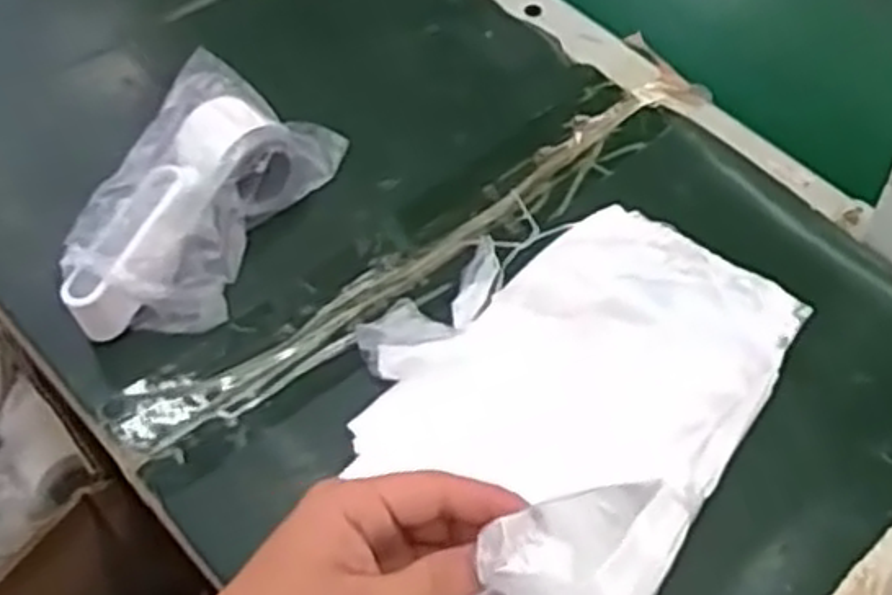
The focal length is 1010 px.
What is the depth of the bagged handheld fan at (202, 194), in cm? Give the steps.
Endpoints: (264, 99), (93, 342)
Physical span ~ 17.7 cm
Span in the image = sqrt((264 - 93)**2 + (342 - 99)**2) = 297 px
Distance = focal length * physical span / span in the image = 1010 * 17.7 / 297 = 60.2 cm
